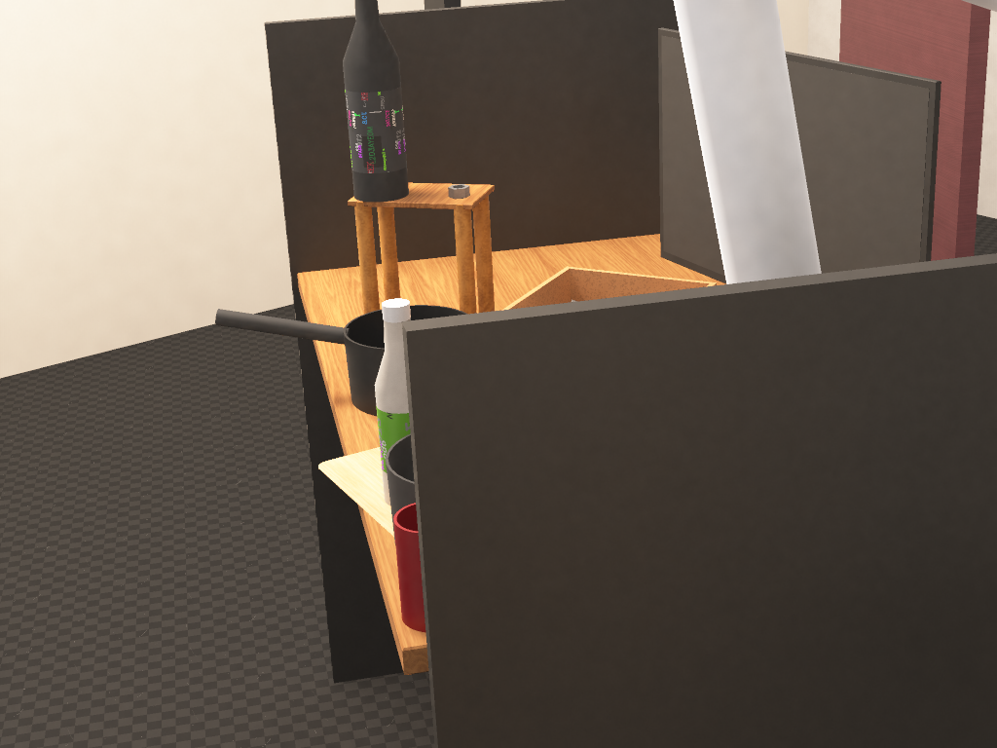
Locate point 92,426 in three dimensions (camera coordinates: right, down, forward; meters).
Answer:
(-1.084, 0.139, 4.016)

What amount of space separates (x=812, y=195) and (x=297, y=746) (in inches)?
53.81

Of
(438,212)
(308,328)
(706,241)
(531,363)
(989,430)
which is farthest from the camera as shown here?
(438,212)

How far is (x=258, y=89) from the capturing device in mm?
4613

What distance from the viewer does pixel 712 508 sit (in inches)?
41.81

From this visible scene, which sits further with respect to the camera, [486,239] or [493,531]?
[486,239]

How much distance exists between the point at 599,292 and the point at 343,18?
0.770 m

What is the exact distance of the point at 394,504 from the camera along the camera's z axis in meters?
1.550

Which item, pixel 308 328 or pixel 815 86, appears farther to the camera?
pixel 308 328

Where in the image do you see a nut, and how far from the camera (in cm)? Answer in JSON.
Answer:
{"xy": [459, 191], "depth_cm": 203.9}

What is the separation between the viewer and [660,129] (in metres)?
2.138

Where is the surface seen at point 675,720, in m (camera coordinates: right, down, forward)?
(0.132, 0.258, 1.120)

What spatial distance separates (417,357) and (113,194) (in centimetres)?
366.2

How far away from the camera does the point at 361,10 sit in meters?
1.976

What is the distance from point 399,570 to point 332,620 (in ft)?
4.520

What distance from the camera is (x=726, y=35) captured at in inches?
48.11

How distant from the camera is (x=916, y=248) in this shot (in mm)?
1730

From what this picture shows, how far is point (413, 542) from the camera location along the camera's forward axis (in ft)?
4.556
